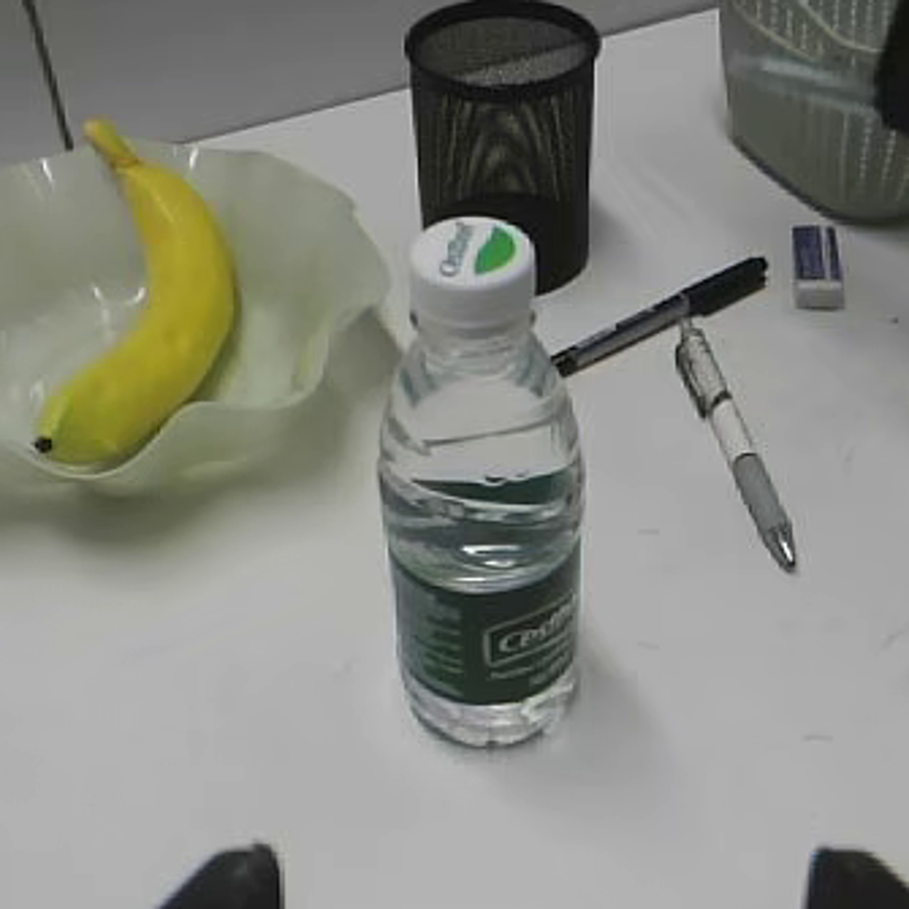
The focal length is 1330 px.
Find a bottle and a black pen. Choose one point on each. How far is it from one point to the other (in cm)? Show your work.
Bottle: at (481, 438), depth ≈ 34.4 cm
Black pen: at (744, 275), depth ≈ 60.0 cm
Offset in the image plane ≈ 15.2 cm
Depth offset = 60.0 - 34.4 = 25.6 cm
Distance = √(offset in the image plane² + depth offset²) = √(15.2² + 25.6²) = 29.8 cm
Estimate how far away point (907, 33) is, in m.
0.427
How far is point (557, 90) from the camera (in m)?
0.541
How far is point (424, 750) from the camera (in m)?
0.432
